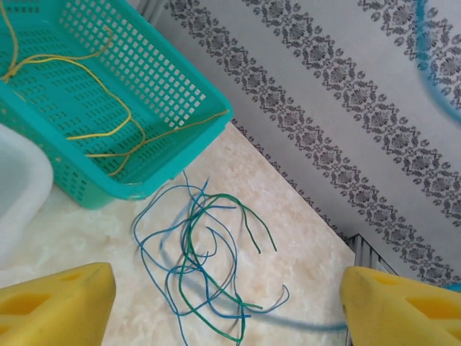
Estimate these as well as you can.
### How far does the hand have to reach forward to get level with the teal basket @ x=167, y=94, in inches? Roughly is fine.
roughly 15 in

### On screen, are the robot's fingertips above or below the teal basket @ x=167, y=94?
below

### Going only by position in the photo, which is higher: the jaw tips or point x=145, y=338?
the jaw tips

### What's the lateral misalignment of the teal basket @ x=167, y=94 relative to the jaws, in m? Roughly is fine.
0.09 m to the left

